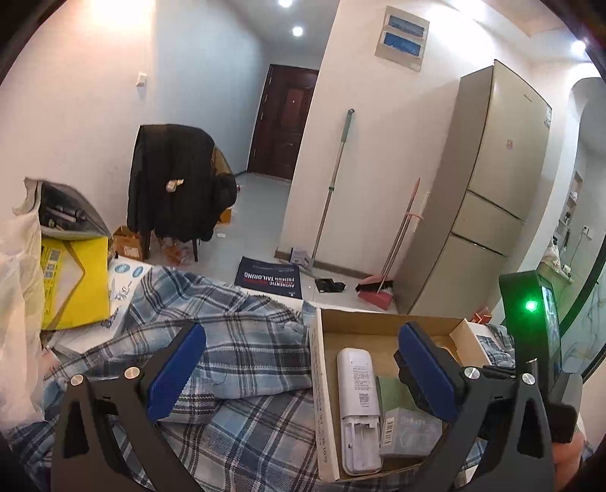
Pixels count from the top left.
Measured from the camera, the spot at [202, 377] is 16.0 cm away.
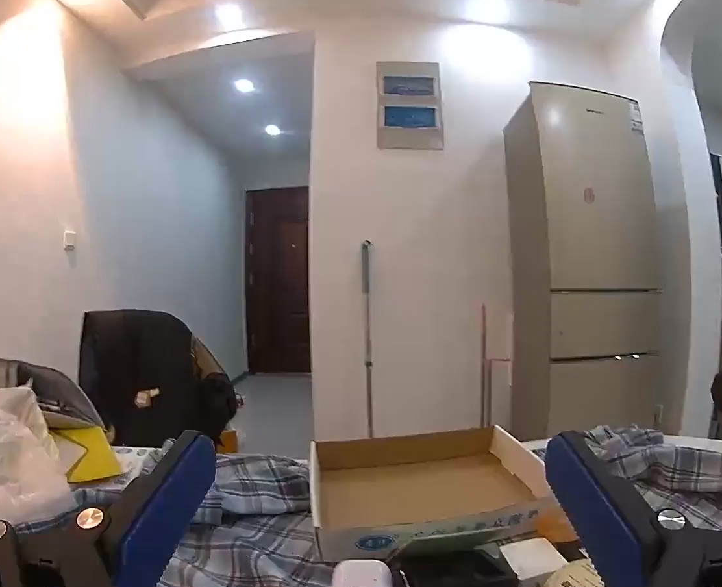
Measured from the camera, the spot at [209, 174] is 349.6 cm away.
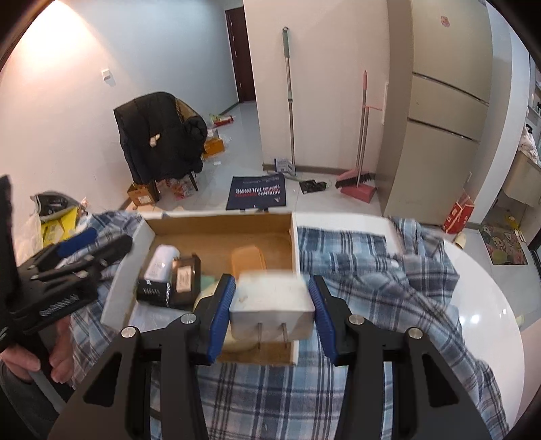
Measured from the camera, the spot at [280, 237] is 28.9 cm away.
